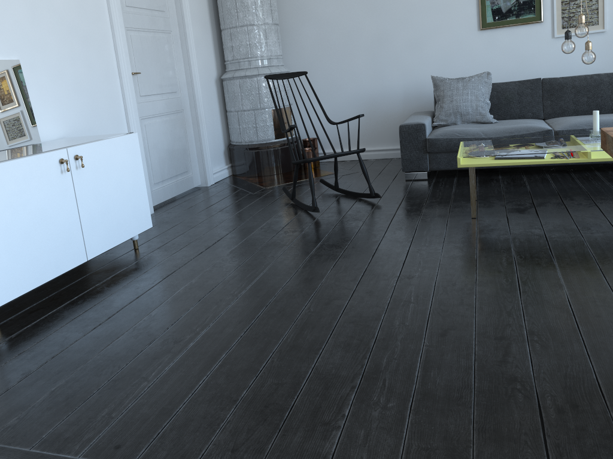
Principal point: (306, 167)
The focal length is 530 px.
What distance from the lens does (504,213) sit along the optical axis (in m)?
3.26

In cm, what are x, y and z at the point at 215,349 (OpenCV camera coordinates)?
(-34, 68, 197)

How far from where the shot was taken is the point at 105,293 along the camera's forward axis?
2.65 metres

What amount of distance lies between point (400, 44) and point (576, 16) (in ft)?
5.32

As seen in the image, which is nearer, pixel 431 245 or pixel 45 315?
pixel 45 315

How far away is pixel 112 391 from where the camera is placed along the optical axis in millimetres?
1769

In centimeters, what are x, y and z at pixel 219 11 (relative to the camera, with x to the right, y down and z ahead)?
(-87, -158, 532)

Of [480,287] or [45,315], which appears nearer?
[480,287]

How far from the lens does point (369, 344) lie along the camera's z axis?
1890mm

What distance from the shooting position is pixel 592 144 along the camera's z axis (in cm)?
907

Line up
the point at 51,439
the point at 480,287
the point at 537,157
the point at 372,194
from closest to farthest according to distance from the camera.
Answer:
1. the point at 51,439
2. the point at 480,287
3. the point at 537,157
4. the point at 372,194

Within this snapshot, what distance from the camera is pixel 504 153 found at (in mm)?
9452

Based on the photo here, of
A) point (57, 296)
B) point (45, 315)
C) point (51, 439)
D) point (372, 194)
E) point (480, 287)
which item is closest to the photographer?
point (51, 439)

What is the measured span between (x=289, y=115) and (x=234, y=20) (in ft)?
3.58

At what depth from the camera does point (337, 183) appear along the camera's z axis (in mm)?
4245

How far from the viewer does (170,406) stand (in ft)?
5.41

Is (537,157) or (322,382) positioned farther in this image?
(537,157)

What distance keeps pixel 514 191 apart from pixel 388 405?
2.58m

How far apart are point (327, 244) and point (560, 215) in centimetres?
139

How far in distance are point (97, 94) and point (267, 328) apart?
243 cm

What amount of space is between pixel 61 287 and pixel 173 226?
1070 millimetres

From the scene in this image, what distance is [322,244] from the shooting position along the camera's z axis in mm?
3054

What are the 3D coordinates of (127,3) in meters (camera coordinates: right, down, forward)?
(-1.43, -1.30, 4.21)
